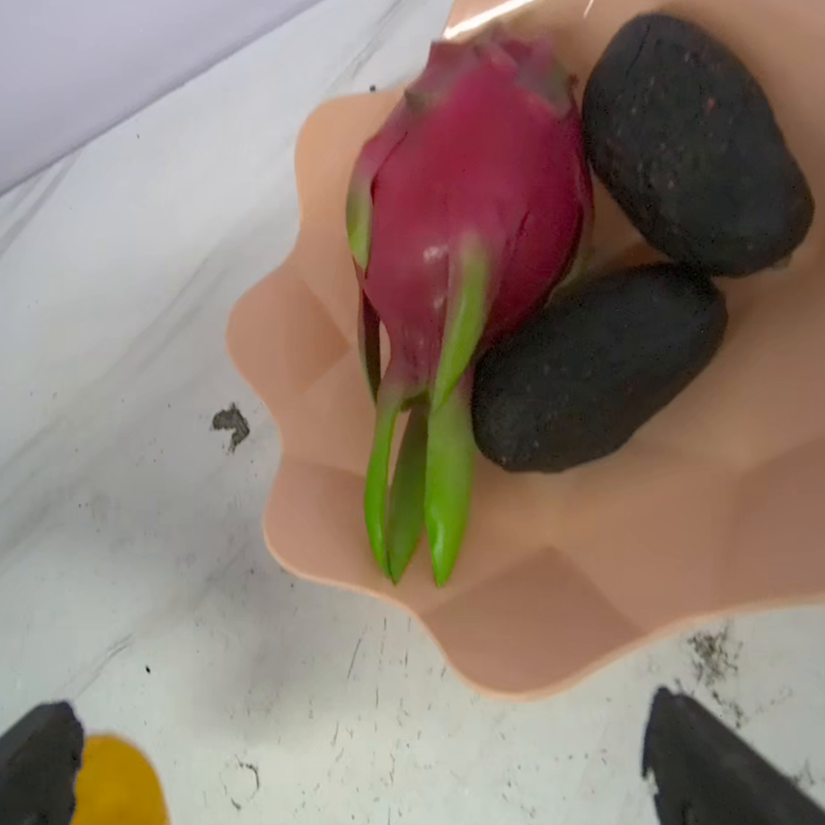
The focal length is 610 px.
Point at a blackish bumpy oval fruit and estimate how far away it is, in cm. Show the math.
Pixel: (692, 160)
Opposite edges: (614, 37), (771, 265)
Size in pixels = √((771 - 614)² + (265 - 37)²) = 277 px
Real size ≈ 8.9 cm
Distance from the camera = focal length × real size / size in pixels = 610 × 8.9 / 277 = 19.6 cm
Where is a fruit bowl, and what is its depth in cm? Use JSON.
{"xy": [764, 501], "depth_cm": 17.5}
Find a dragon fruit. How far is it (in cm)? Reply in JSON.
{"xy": [470, 193], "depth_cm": 19.8}
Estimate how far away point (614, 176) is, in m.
0.21
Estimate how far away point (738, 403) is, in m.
0.20
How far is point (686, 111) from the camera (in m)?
0.19
